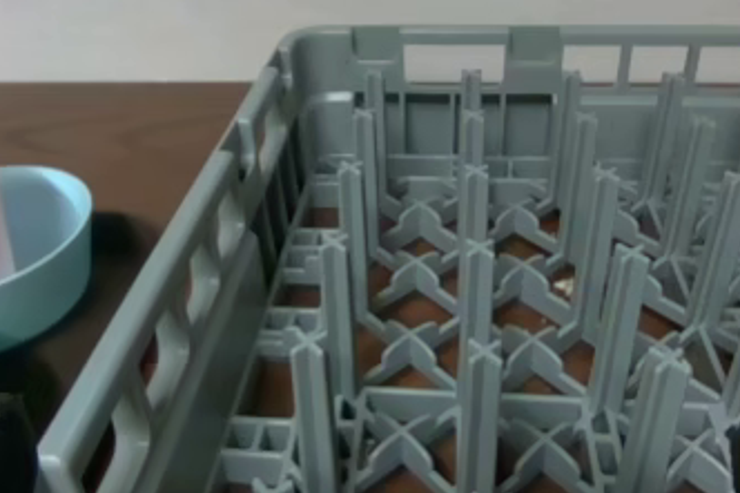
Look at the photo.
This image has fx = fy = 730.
The fingertips would come level with the small light-blue bowl at [7, 313] after a forward move of 0.207 meters.
The side offset from the fingertips to the small light-blue bowl at [7, 313] works out to 0.171 meters left.
